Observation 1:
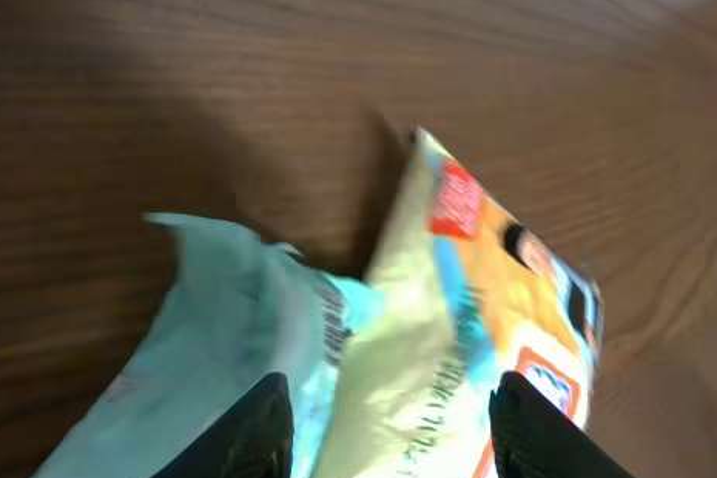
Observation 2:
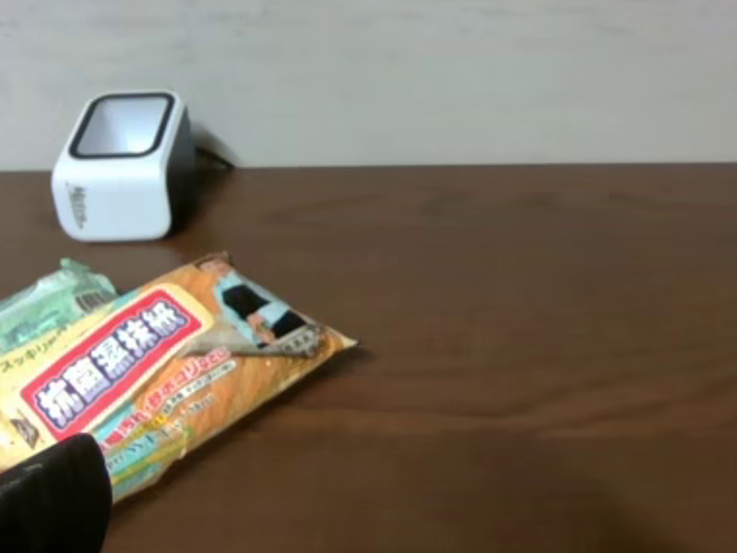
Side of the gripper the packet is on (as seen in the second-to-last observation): right
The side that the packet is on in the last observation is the left.
